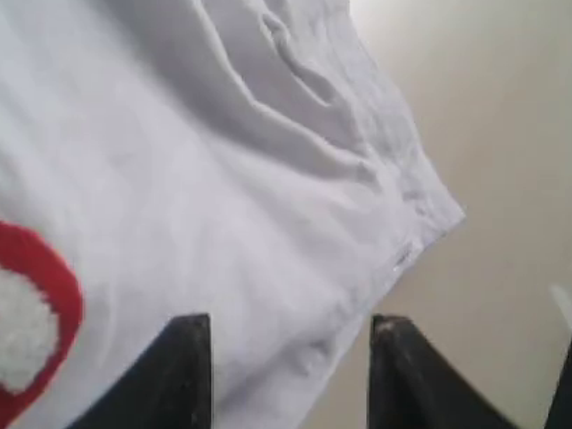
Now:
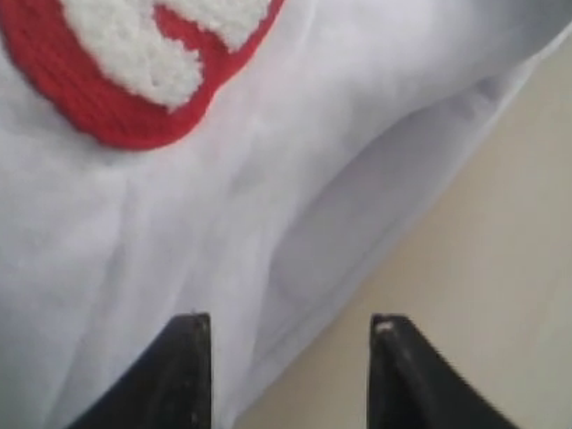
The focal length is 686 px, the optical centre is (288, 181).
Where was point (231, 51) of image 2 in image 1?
[16, 394]
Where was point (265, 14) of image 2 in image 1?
[53, 352]
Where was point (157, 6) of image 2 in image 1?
out of view
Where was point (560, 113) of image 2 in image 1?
hidden
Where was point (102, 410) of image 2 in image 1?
on the gripper
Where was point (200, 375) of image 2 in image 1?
on the gripper
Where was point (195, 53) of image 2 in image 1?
out of view
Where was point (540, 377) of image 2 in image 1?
out of view
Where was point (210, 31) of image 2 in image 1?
out of view
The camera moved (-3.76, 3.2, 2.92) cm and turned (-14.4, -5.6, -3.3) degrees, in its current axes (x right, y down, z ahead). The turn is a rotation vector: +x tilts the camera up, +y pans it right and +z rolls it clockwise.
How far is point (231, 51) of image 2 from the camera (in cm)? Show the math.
Match in image 1: (16, 394)
Lens distortion: small
With the camera's turn undone = (16, 394) rotated by (14.4, 5.6, 3.3) degrees = (94, 199)
Shift in y = 199 - 51 = 148 px
Pixels from centre = 199 - 181 = 18 px
Depth = (focal length · move down - pixels from centre · move ahead) / shift = (686 · 3.2 - 18 · 2.92) / 148 = (2195.2 - 52.56) / 148 = 2142.64 / 148 = 14.5 cm
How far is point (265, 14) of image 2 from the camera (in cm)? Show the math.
Match in image 1: (53, 352)
Lens distortion: small
With the camera's turn undone = (53, 352) rotated by (14.4, 5.6, 3.3) degrees = (127, 163)
Shift in y = 163 - 14 = 149 px
Pixels from centre = 163 - 181 = -18 px
Depth = (focal length · move down - pixels from centre · move ahead) / shift = (686 · 3.2 - (-18) · 2.92) / 149 = (2195.2 - (-52.56)) / 149 = 2247.76 / 149 = 15.1 cm
